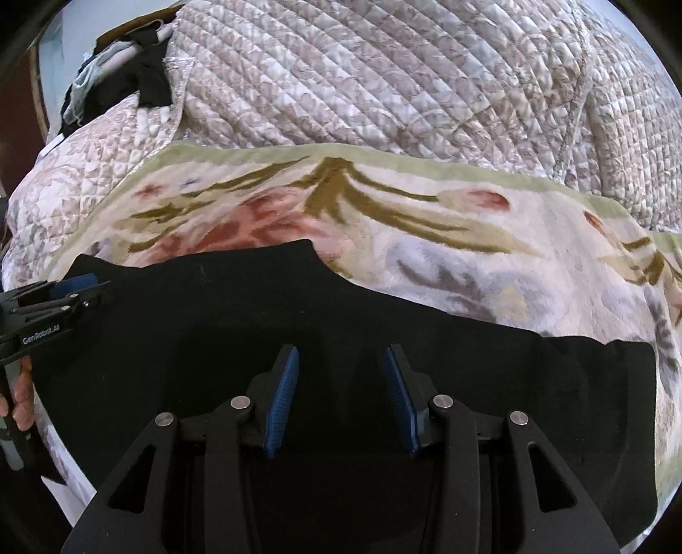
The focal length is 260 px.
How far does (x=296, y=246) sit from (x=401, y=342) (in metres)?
0.100

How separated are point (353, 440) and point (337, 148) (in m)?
0.366

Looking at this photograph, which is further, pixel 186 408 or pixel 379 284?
pixel 379 284

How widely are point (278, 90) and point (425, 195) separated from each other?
1.060 feet

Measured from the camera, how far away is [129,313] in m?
0.158

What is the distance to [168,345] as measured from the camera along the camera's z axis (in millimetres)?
142

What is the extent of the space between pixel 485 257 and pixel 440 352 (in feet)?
0.379

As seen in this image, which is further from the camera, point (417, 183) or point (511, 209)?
point (417, 183)

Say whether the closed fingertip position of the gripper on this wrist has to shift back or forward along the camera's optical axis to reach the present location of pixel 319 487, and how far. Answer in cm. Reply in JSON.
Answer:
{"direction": "back", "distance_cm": 3.5}

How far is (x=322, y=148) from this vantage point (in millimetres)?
351

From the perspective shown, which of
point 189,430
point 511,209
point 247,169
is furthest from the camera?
point 247,169

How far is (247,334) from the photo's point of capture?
14.7cm

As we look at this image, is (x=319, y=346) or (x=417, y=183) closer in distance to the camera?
(x=319, y=346)

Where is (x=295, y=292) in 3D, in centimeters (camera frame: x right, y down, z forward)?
(-2.7, 0.4, 16.4)

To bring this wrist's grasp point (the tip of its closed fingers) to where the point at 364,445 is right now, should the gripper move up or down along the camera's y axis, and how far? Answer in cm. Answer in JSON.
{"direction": "down", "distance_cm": 3.9}

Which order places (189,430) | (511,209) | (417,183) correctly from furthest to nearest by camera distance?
(417,183), (511,209), (189,430)

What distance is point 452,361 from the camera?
0.438ft

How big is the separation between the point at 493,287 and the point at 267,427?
0.189 metres

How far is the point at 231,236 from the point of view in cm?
21.7

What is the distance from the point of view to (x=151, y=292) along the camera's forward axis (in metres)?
0.169

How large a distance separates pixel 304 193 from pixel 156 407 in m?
0.243

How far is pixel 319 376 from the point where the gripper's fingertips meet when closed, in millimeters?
16

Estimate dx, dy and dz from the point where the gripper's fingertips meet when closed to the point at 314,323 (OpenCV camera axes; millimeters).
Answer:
(-15, -15, 21)

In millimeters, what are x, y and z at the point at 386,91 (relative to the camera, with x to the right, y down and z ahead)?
(76, -310, 330)

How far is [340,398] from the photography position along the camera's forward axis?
0.406ft

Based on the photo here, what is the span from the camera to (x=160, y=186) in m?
0.331

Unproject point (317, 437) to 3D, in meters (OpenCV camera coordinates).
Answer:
(-0.010, 0.073, 0.111)
